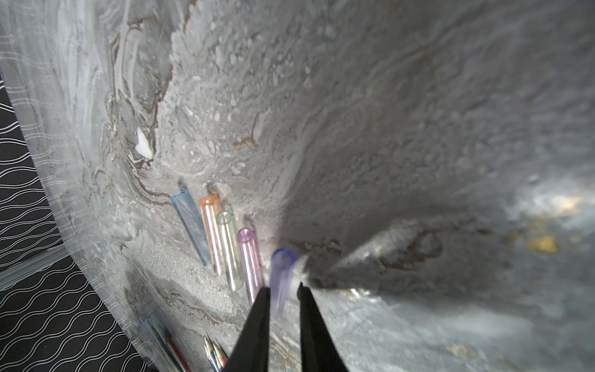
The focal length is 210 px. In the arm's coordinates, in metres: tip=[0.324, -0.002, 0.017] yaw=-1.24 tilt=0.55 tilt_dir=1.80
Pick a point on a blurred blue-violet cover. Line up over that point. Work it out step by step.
Blurred blue-violet cover: pixel (281, 276)
Where the gripper would land: (300, 283)
Error right in the image ≈ -0.010 m
Error up in the image ≈ 0.000 m
Image right, in the arm's axes = (cos(yaw), sin(yaw)) = (cos(-1.24), sin(-1.24)) = (0.325, -0.946)
Image up, in the arm's axes = (-sin(yaw), cos(yaw)) = (0.946, 0.325)
Move = error right × image right + error up × image up = -0.010 × (0.325, -0.946) + 0.000 × (0.946, 0.325) = (-0.003, 0.009) m
New position = tip + move = (0.324, -0.002) + (-0.003, 0.009) = (0.321, 0.007) m
Distance to move = √((-0.003)² + 0.009²) = 0.009 m
Already lined up (within 0.02 m)? 0.009 < 0.02, so yes
